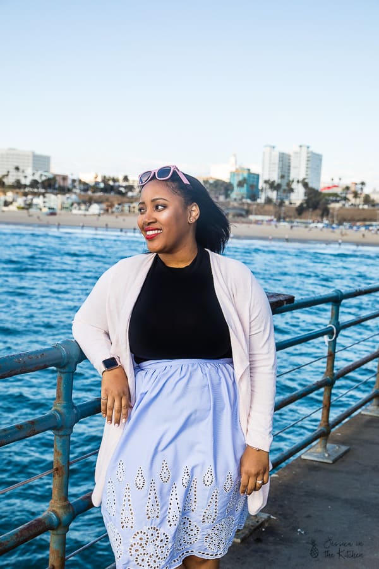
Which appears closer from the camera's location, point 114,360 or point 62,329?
point 114,360

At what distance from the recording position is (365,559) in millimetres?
2811

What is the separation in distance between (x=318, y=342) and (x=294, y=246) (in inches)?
1963

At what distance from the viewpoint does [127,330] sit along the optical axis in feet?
6.40

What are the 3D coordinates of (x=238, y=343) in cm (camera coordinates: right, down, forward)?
(15, 18, 196)

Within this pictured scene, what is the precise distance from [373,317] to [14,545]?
3.29 metres

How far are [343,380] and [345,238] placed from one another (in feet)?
220

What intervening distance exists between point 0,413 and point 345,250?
2205 inches

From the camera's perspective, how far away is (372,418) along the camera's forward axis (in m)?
4.94

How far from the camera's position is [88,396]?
39.8 feet

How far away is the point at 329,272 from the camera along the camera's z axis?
4362cm

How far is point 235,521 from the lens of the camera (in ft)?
6.69

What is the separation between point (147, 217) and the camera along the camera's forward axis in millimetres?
1960

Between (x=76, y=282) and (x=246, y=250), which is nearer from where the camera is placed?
(x=76, y=282)

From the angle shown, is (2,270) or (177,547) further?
(2,270)

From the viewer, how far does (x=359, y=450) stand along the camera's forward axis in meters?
4.20

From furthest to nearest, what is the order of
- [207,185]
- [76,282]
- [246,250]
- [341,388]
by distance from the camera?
[246,250] > [76,282] > [341,388] > [207,185]

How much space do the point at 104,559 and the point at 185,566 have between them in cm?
495

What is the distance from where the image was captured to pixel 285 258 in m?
54.4

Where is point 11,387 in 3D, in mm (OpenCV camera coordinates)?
(-3448, 1983, 12703)

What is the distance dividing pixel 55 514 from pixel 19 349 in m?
15.9

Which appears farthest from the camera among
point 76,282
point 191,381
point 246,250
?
point 246,250

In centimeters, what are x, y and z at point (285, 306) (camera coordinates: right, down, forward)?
(44, 10, 300)
